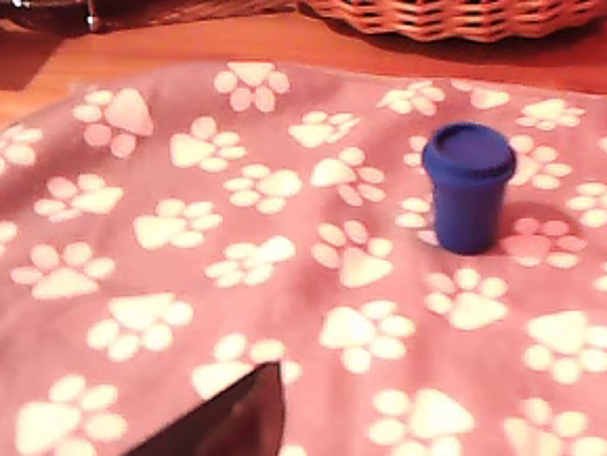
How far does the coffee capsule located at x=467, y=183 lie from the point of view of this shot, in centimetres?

Its depth is about 33.4 cm.

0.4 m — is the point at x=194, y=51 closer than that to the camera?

no

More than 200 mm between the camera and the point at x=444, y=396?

yes

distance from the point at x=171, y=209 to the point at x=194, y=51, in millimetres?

It comes to 148 mm.

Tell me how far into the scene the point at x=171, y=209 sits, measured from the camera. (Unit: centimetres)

39.3 cm.

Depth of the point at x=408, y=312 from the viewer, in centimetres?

It's 33.5 cm away.

